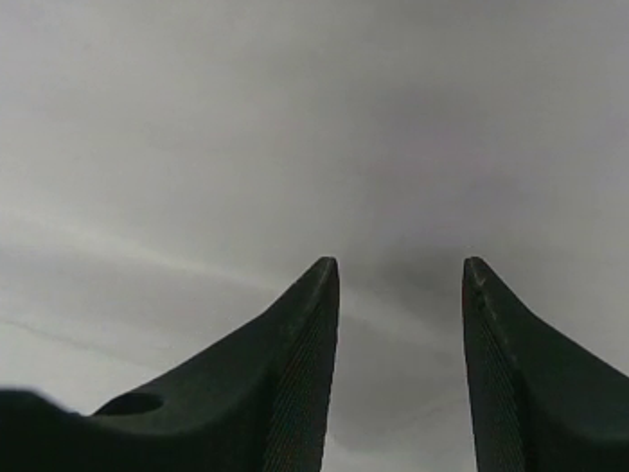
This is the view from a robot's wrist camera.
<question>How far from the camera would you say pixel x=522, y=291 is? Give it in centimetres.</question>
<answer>approx. 17.6 cm</answer>
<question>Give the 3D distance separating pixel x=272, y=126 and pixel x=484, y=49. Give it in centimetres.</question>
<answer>approx. 5.6 cm</answer>
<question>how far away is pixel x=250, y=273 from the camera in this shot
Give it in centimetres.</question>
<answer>approx. 19.9 cm</answer>
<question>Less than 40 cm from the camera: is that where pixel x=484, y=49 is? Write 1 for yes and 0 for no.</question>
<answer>1</answer>
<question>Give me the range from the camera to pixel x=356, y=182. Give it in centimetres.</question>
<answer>approx. 17.8 cm</answer>
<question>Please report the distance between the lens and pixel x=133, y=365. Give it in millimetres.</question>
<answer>approx. 225 mm</answer>
